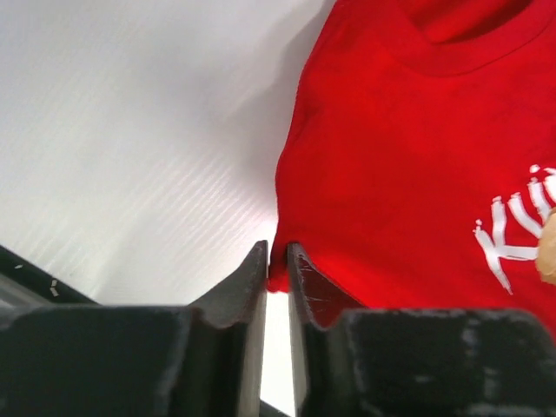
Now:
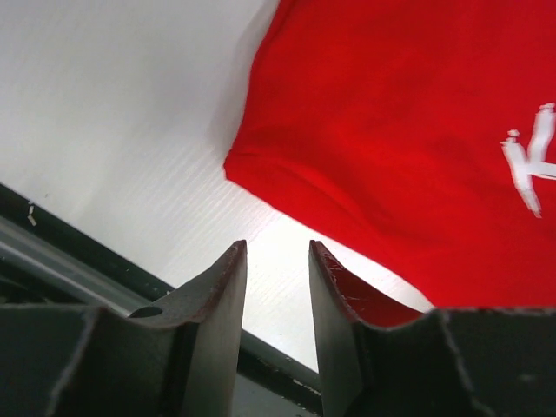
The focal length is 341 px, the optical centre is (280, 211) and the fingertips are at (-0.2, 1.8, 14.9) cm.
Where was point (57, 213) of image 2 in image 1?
[80, 289]
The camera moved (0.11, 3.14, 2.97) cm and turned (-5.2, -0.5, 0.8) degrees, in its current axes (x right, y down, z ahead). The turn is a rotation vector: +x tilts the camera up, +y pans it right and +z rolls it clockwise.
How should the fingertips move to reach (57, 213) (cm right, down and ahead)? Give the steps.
Match in image 1: (80, 289)
Lens distortion: small
With the camera's turn undone = (80, 289) rotated by (5.2, 0.5, -0.8) degrees = (88, 259)
Shift in y = 259 - 213 = 46 px
Pixels from centre = 259 - 211 = 48 px
Depth = (focal length × move down - pixels from centre × move ahead) / shift = (341 × 3.14 - 48 × 2.97) / 46 = (1070.74 - 142.56) / 46 = 928.18 / 46 = 20.2 cm
Right of the camera ≈ -13.4 cm
Down from the camera ≈ 0.1 cm
Offset = (right, down, depth) - fingertips = (-13.4, 0.1, 20.2) - (-0.2, 1.8, 14.9) = (-13.2, -1.7, 5.3) cm
Between the fingers? no
